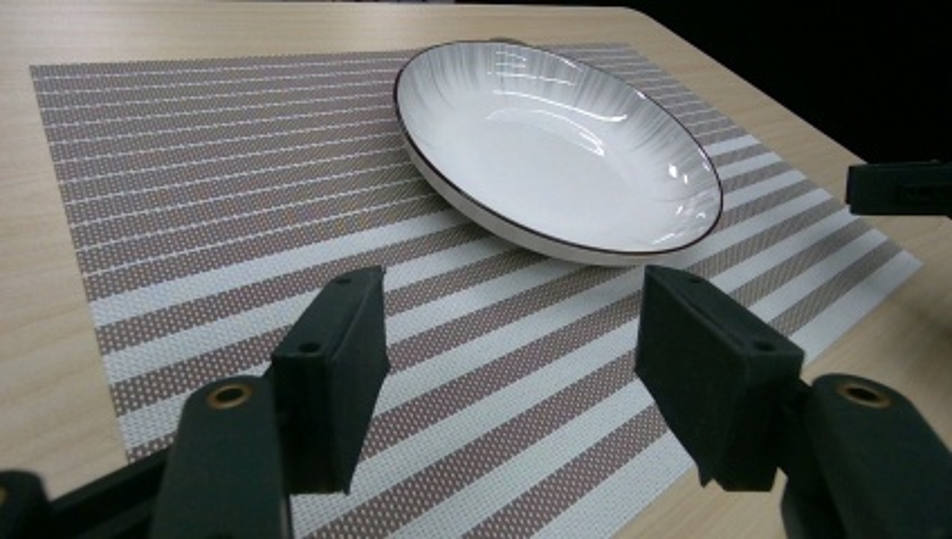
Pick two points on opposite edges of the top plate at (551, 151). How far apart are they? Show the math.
Real span ≈ 17.0 cm
Edges: (396, 99), (718, 213)
Span in pixels = √((718 - 396)² + (213 - 99)²) = 342 px
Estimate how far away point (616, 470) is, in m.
0.172
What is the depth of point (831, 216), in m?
0.344
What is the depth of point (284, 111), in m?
0.259
